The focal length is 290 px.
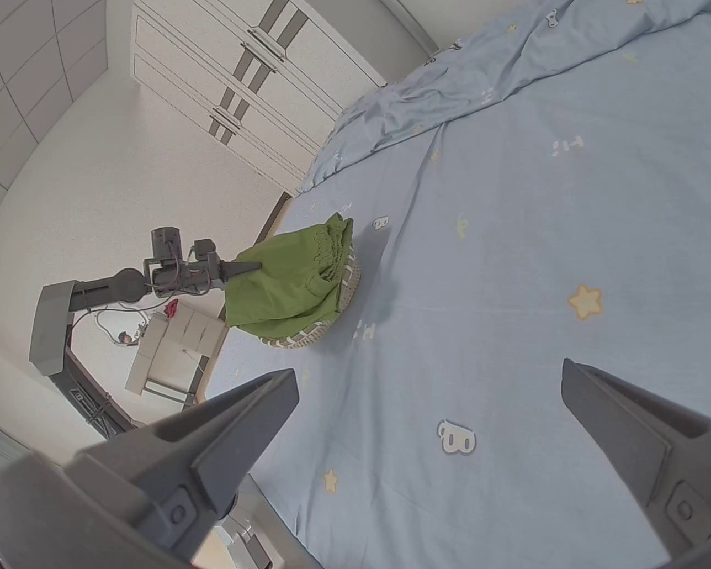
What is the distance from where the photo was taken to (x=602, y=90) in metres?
0.271

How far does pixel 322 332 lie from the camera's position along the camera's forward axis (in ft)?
1.729

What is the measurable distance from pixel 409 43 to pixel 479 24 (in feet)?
1.315

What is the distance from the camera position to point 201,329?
3.087 meters

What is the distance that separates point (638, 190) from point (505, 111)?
1.108ft

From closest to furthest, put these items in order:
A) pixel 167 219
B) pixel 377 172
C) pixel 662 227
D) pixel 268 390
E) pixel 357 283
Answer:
pixel 268 390, pixel 662 227, pixel 357 283, pixel 377 172, pixel 167 219

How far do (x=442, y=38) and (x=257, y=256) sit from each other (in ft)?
5.114

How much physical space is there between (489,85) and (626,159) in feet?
1.243

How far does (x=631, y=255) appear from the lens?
201 mm

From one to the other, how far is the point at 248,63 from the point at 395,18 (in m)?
0.855

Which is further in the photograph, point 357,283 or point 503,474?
point 357,283

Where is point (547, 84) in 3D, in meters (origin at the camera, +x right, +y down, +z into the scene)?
(0.350, -0.371, 0.373)

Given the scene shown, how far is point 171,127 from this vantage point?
2.721 m

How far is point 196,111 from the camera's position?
6.128ft

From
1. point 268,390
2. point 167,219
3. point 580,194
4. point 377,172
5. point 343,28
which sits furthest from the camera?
point 167,219

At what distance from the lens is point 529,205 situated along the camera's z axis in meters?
0.326

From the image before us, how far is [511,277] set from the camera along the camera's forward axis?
12.35 inches

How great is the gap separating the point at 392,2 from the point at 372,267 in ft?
5.051

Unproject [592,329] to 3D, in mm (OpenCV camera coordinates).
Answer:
(221, 53, 216)

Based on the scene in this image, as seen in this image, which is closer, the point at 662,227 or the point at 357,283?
the point at 662,227

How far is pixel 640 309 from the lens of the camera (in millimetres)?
182

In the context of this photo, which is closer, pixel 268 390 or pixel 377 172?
pixel 268 390

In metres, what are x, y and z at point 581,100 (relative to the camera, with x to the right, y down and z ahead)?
(0.352, -0.286, 0.301)
